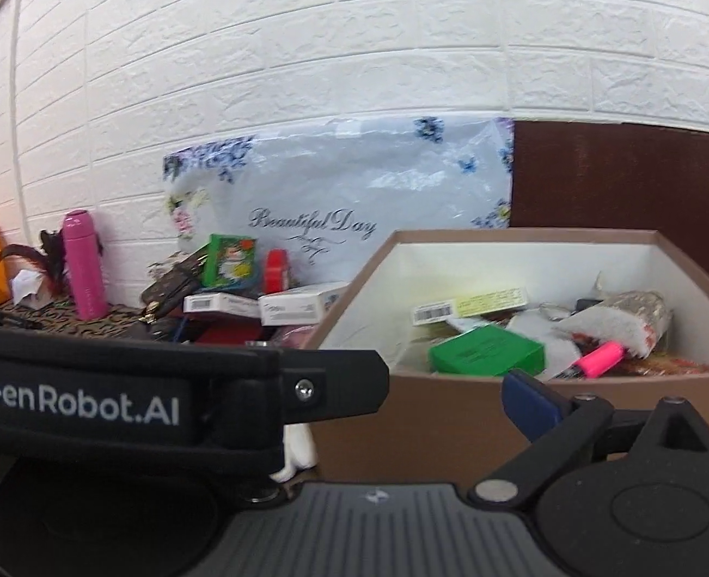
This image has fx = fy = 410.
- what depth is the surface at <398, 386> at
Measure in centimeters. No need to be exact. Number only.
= 20
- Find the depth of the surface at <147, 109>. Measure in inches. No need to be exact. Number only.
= 21
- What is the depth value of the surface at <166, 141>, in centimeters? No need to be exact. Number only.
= 55
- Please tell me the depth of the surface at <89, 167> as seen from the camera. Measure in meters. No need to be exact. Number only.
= 0.61
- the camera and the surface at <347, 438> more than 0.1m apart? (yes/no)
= yes
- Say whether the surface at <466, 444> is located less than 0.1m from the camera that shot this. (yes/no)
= no
